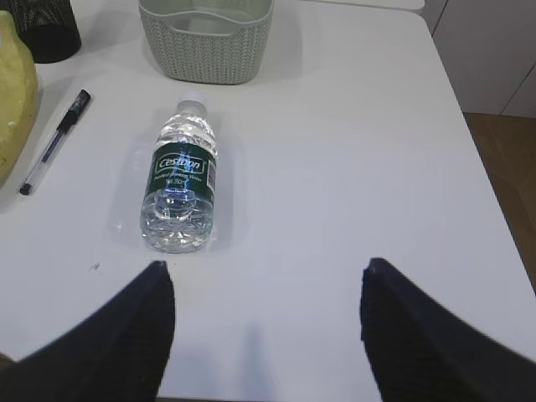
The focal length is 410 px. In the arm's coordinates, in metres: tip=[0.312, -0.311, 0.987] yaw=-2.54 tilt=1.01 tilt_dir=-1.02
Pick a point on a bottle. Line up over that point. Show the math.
Bottle: at (180, 187)
Going straight down, the gripper lands at: (236, 383)
Gap right in the picture ≈ -0.051 m
Gap up in the picture ≈ 0.141 m
Picture right, in the arm's axes = (cos(yaw), sin(yaw)) = (cos(-2.54), sin(-2.54)) = (-0.824, -0.566)
Picture up, in the arm's axes = (-sin(yaw), cos(yaw)) = (0.566, -0.824)
Move = gap right · picture right + gap up · picture up = -0.051 · (-0.824, -0.566) + 0.141 · (0.566, -0.824) = (0.122, -0.087) m
New position = tip + move = (0.312, -0.311) + (0.122, -0.087) = (0.434, -0.398) m
Distance to move = √(0.122² + (-0.087)²) = 0.150 m
Already lined up (within 0.02 m)? 0.150 ≥ 0.02, so no
